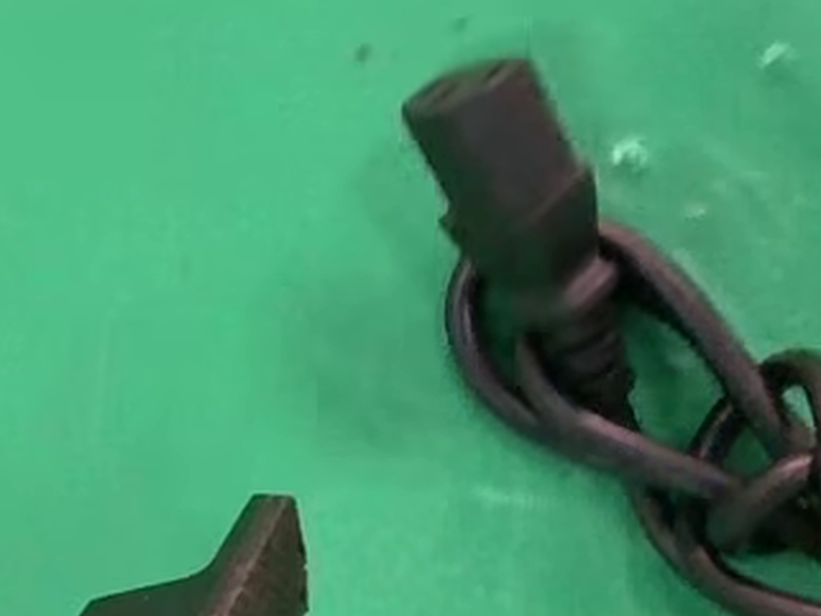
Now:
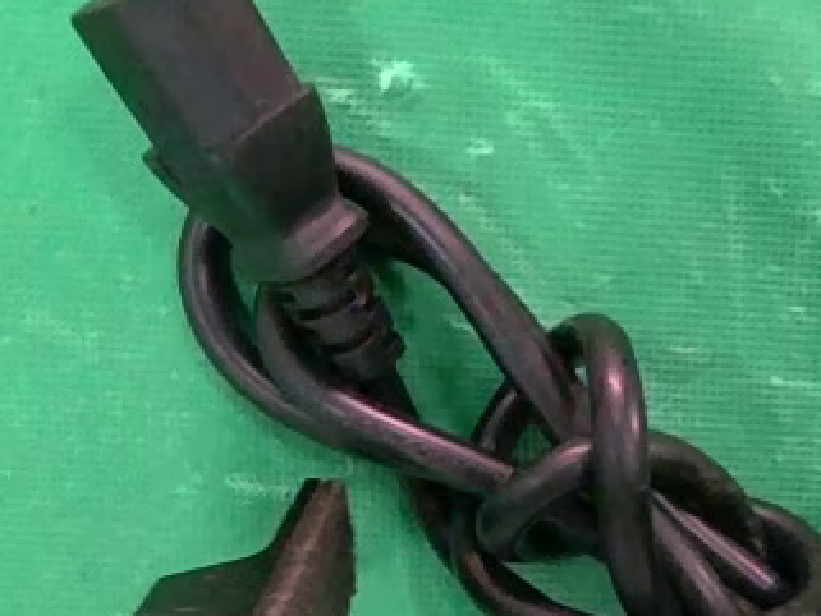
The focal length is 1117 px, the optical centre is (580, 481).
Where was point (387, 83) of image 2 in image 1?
[618, 157]
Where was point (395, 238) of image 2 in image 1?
[634, 288]
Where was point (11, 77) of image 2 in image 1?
[309, 155]
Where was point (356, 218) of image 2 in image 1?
[611, 272]
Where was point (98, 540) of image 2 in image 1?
[364, 540]
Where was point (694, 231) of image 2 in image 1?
out of view
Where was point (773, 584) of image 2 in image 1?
out of view
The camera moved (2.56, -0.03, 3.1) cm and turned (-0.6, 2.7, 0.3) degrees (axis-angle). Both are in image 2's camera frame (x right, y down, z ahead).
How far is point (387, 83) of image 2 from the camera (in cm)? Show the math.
Same point in image 1: (618, 157)
Lens distortion: small
Without the rotation = (618, 157) rotated by (0.6, -2.7, -0.3) degrees = (564, 144)
Parallax in x = 564 − 387 = 177 px
Pixels from centre = 564 − 580 = -16 px
Depth = (focal length × move right − pixels from centre × move ahead) ÷ parallax = (1117 × 2.56 − (-16) × 3.1) ÷ 177 = (2859.52 − (-49.6)) ÷ 177 = 2909.12 ÷ 177 = 16.4 cm
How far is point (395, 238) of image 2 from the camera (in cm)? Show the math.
Same point in image 1: (634, 288)
Lens distortion: small
Without the rotation = (634, 288) rotated by (0.6, -2.7, -0.3) degrees = (580, 276)
Parallax in x = 580 − 395 = 185 px
Pixels from centre = 580 − 580 = 0 px
Depth = (focal length × move right − pixels from centre × move ahead) ÷ parallax = (1117 × 2.56 − 0 × 3.1) ÷ 185 = (2859.52 − 0) ÷ 185 = 2859.52 ÷ 185 = 15.5 cm
